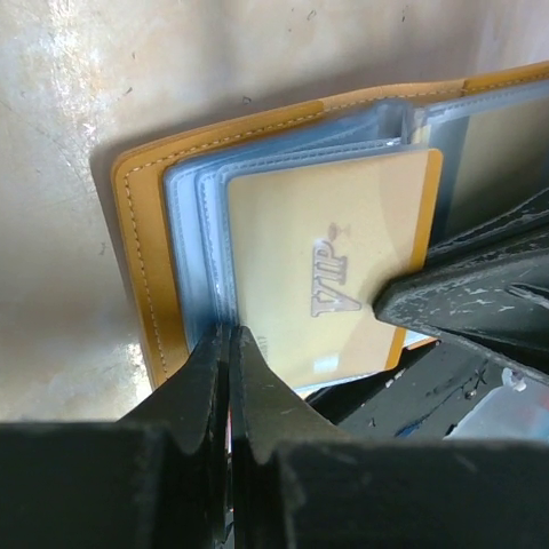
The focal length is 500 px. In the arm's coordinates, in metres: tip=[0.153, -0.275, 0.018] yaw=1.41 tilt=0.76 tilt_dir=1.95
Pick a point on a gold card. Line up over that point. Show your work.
Gold card: at (327, 220)
Where the gripper would land: (209, 326)
Offset right in the image ≈ 0.018 m
Offset up in the image ≈ 0.040 m
Image right, in the arm's axes = (cos(yaw), sin(yaw)) = (cos(1.41), sin(1.41)) = (0.160, 0.987)
Image up, in the arm's axes = (-sin(yaw), cos(yaw)) = (-0.987, 0.160)
Move = offset right × image right + offset up × image up = 0.018 × (0.160, 0.987) + 0.040 × (-0.987, 0.160) = (-0.037, 0.024) m
Target = tip + move = (0.153, -0.275) + (-0.037, 0.024) = (0.116, -0.251) m
Length of the move = √((-0.037)² + 0.024²) = 0.044 m
Lined up before moving (within 0.02 m)? 0.044 ≥ 0.02, so no
